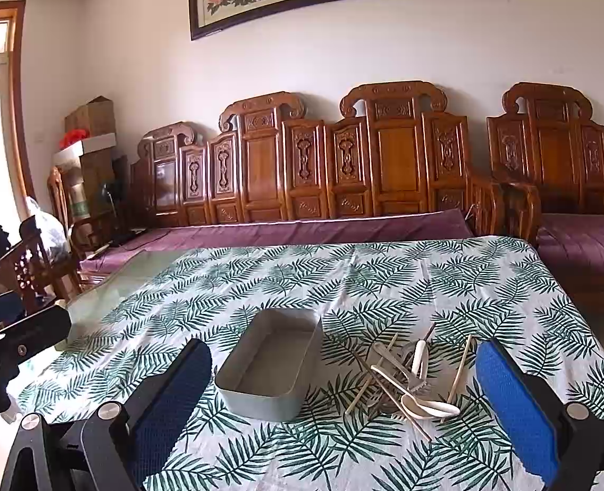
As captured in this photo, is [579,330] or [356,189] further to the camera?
[356,189]

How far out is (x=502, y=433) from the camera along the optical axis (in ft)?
0.965

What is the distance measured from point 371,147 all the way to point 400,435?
1.356 meters

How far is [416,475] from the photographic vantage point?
0.281 meters

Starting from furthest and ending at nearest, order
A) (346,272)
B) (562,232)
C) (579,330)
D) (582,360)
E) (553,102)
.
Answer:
1. (553,102)
2. (562,232)
3. (346,272)
4. (579,330)
5. (582,360)

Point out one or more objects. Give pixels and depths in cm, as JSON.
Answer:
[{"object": "empty grey rectangular tray", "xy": [270, 374], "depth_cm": 49.2}]

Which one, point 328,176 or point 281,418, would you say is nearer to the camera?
point 281,418

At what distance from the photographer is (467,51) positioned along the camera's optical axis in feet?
3.992

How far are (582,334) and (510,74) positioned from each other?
4.499 ft

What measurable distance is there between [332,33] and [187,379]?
5.669 feet

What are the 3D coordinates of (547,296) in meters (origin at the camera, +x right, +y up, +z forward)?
(0.496, -0.104, 0.518)

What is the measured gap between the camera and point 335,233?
4.446 feet

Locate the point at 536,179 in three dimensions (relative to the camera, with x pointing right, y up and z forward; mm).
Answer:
(1092, 322, 1216)

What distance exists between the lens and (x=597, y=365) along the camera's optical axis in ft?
1.049

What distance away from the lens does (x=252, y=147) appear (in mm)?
1691

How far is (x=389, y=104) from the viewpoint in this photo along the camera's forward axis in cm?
140.9

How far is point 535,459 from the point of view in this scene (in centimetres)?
5.5

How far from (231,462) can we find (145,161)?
2075 millimetres
